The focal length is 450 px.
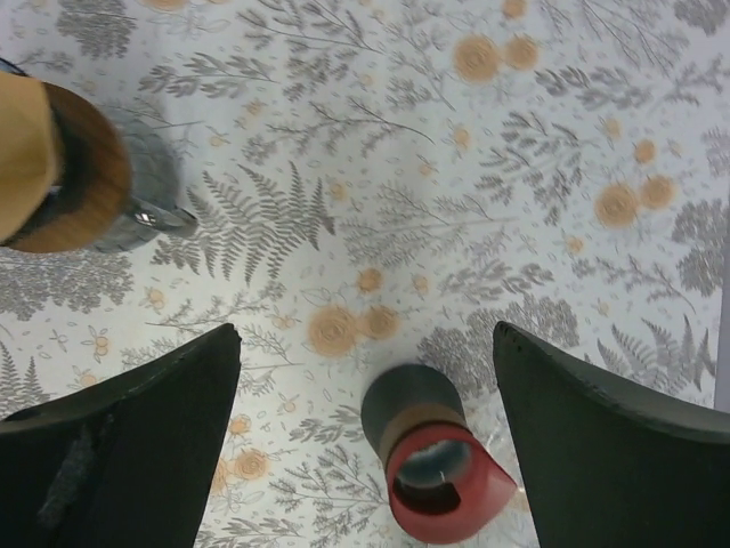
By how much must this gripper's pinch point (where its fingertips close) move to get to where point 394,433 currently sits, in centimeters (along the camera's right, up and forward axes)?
(1.9, -8.8, 16.1)

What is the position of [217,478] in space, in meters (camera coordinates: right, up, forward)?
(-0.137, -0.180, 0.399)

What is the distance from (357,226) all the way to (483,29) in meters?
0.200

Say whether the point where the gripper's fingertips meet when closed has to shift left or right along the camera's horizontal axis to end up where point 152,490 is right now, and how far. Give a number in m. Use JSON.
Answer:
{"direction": "left", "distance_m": 0.042}

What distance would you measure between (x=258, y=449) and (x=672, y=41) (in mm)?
519

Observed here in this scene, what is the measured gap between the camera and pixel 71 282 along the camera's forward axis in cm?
37.1

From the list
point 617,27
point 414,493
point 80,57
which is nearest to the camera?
point 414,493

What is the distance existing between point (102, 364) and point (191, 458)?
330 millimetres

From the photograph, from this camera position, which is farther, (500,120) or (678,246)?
(678,246)

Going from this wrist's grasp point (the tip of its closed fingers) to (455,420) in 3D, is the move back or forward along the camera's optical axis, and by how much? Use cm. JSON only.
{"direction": "forward", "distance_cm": 15.5}

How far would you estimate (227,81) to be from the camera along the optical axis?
366 mm

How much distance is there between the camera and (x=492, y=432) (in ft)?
1.367

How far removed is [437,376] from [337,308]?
0.105 m

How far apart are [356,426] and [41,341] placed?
0.917ft

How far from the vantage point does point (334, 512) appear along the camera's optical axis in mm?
411

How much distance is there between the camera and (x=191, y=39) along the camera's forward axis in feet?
1.182

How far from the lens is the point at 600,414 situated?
0.265ft

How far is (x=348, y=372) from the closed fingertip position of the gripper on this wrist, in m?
0.259

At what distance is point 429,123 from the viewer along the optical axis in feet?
1.257

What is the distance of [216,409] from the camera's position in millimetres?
126

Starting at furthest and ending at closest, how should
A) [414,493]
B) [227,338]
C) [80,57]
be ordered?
[80,57], [414,493], [227,338]

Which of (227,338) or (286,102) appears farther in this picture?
(286,102)

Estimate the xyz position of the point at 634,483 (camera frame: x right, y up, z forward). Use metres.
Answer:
(0.042, -0.033, 0.070)

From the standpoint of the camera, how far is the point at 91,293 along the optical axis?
0.374 meters

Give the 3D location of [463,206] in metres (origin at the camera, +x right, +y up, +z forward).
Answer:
(0.083, 0.064, 0.393)

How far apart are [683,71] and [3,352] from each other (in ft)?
2.103

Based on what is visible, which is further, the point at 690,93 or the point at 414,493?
the point at 690,93
